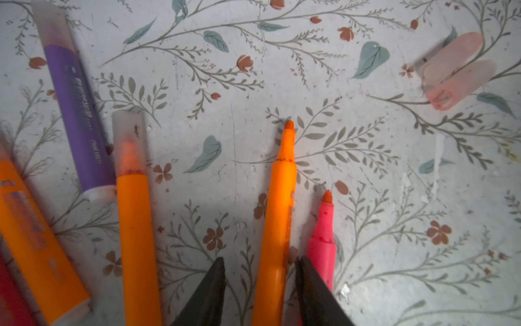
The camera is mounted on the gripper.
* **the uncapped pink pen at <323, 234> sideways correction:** Right: 3.4 cm
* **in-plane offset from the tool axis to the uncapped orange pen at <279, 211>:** Right: 1.0 cm, then up: 2.2 cm
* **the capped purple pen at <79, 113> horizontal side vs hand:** Left
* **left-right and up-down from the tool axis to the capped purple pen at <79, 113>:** Left: 10.7 cm, then up: 6.4 cm
